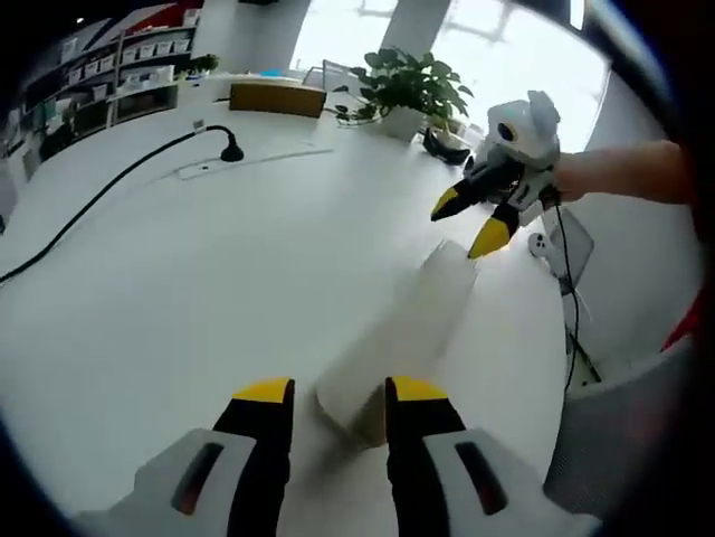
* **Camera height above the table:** 6 inches
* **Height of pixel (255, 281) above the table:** 0 inches
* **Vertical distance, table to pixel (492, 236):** 3 inches
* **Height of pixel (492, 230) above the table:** 3 inches
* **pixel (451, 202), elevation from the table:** 3 inches
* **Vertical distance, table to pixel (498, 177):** 5 inches
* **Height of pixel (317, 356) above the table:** 0 inches
